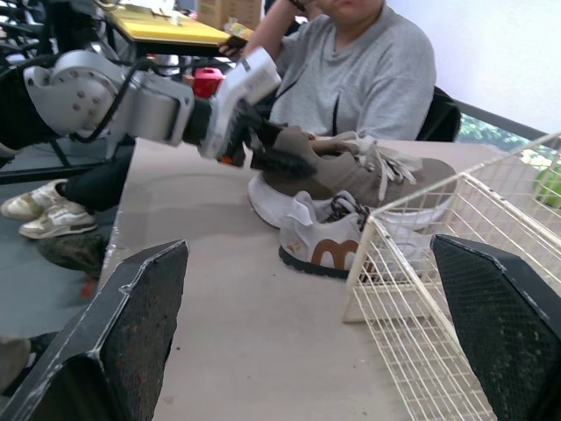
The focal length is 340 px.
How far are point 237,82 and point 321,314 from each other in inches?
9.12

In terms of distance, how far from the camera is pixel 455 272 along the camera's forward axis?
0.09 metres

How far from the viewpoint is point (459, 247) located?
0.09m

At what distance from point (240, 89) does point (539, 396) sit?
1.068 ft

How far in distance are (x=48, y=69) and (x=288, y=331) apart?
0.30 metres

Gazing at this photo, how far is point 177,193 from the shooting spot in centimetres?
43.1

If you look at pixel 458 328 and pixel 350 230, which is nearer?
pixel 458 328

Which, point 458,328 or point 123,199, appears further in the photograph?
point 123,199

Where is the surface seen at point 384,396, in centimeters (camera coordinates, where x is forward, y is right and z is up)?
(23.8, 7.3, -12.8)

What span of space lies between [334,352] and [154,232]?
0.22 metres

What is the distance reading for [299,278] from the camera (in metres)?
0.33

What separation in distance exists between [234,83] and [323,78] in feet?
1.90

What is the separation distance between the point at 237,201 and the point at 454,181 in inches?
9.97

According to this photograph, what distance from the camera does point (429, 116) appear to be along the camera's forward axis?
84.2 centimetres

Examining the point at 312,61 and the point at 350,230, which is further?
the point at 312,61

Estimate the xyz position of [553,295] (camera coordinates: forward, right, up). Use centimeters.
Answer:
(6.4, 5.2, -1.5)

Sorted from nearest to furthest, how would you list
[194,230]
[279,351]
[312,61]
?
[279,351]
[194,230]
[312,61]

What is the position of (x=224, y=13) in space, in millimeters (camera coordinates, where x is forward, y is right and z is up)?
(1318, -217, 780)

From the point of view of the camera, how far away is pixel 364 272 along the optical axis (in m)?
0.29

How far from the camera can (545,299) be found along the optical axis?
6.3 centimetres

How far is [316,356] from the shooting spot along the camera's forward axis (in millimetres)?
259

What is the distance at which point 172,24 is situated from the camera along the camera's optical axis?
1.25 m

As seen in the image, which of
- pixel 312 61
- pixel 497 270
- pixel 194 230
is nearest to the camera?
pixel 497 270
